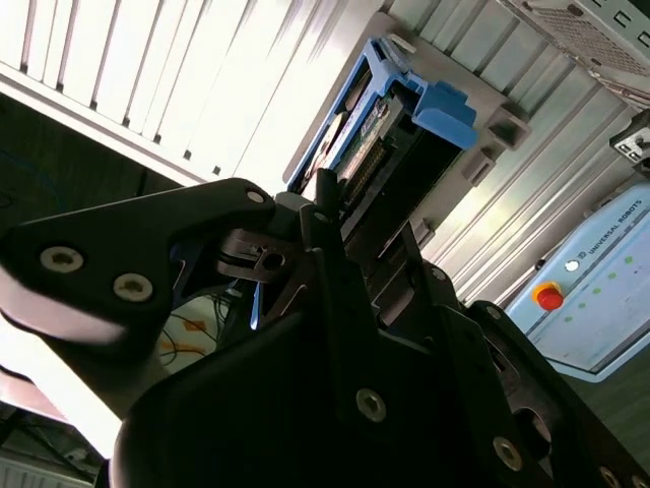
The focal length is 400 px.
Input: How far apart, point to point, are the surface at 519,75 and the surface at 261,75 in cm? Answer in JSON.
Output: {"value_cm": 27.8}
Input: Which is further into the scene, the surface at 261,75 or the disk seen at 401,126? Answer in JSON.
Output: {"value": "surface at 261,75"}
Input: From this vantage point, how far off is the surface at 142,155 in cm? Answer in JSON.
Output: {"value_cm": 50.0}
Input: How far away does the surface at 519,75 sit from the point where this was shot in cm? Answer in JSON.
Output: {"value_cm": 42.5}
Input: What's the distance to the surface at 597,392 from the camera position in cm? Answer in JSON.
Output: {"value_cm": 194.7}
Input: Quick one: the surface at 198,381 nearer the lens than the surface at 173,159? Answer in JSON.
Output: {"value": true}
